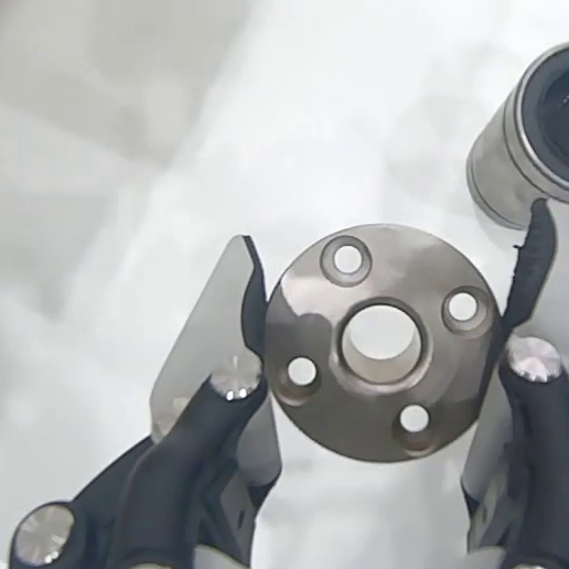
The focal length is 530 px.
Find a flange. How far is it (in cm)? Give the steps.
Location: (317, 317)
Endpoints: (338, 453), (420, 231)
Apparent size = √((420 - 338)² + (453 - 231)²) = 237 px
Real size ≈ 5.1 cm
Distance from the camera = focal length · real size / apparent size = 530 · 5.1 / 237 = 11.4 cm
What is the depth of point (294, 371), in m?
0.113
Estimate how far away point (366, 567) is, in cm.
21.2
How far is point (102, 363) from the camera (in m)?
0.223
